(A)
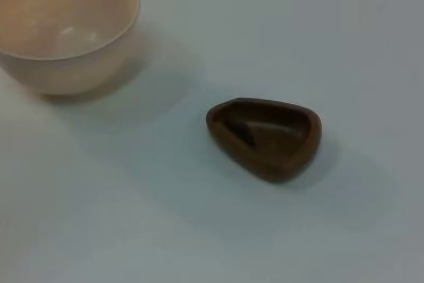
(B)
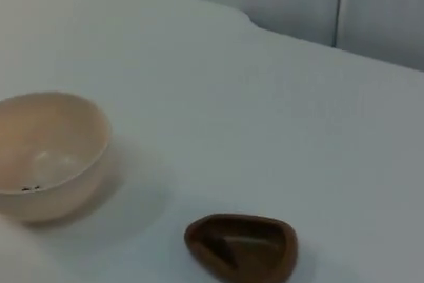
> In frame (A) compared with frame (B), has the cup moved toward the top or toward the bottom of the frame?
toward the top
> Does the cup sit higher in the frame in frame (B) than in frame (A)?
no
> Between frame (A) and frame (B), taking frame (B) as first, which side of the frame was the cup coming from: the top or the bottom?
the bottom
